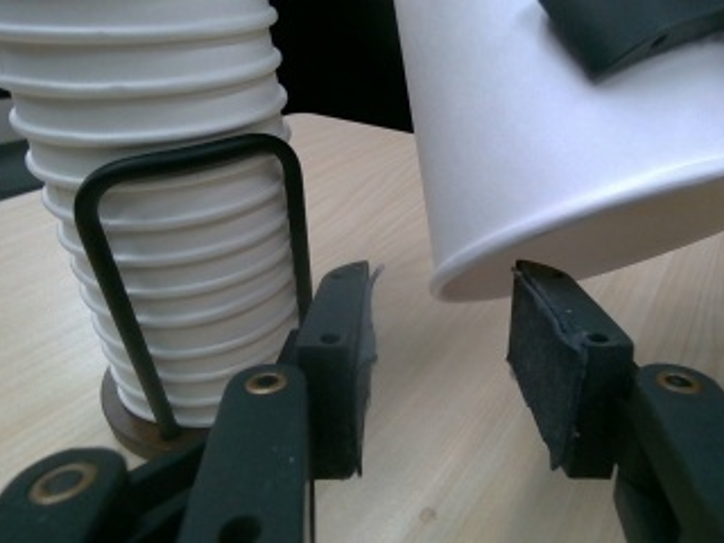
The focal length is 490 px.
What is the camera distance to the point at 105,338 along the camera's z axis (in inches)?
7.53

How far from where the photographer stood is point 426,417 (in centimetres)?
21.9

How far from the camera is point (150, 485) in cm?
6.6

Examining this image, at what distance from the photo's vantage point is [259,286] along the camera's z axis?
0.605ft

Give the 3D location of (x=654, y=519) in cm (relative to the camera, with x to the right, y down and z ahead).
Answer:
(3.8, 3.3, 6.2)

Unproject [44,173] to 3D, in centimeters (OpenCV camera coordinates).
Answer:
(-9.6, -3.0, 15.3)

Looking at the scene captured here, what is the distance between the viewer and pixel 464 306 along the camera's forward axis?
11.26 inches

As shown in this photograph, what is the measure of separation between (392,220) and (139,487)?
32.6 cm

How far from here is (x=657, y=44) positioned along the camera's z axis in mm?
88

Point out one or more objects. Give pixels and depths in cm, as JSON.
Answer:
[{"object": "cup", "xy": [580, 136], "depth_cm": 9.4}]

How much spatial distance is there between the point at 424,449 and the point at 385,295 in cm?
11.2

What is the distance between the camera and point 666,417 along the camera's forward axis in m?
0.059

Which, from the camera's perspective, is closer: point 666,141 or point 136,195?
point 666,141

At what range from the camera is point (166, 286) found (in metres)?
0.167

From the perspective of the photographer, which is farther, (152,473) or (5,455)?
(5,455)

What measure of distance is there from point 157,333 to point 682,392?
0.529 feet

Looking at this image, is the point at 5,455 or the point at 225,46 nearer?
the point at 225,46

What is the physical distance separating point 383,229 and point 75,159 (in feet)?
0.798
